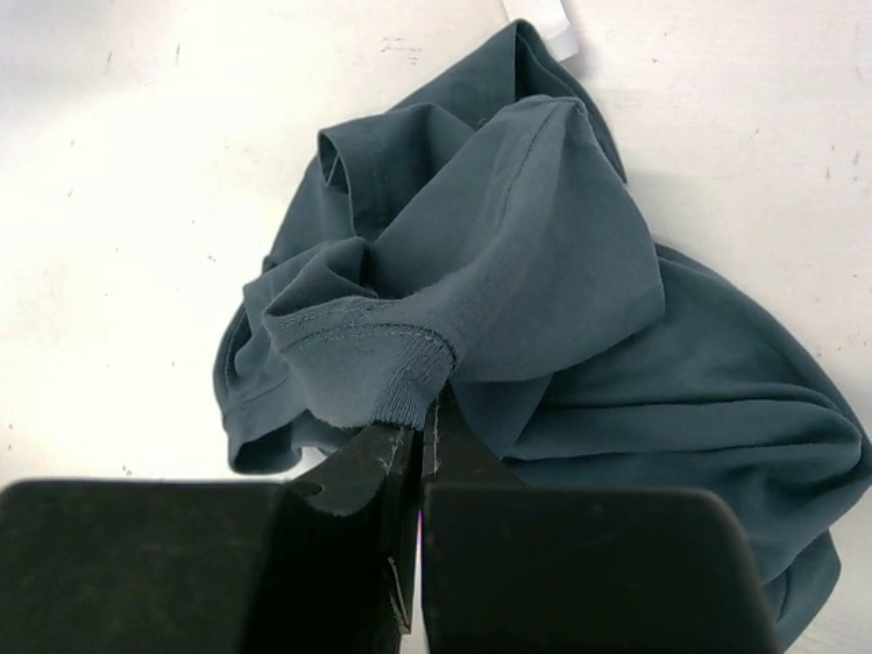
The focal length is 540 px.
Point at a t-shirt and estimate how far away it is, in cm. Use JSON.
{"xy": [545, 273], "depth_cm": 18.0}
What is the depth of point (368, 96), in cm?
33.3
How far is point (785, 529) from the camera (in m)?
0.190
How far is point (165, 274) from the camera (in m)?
0.368
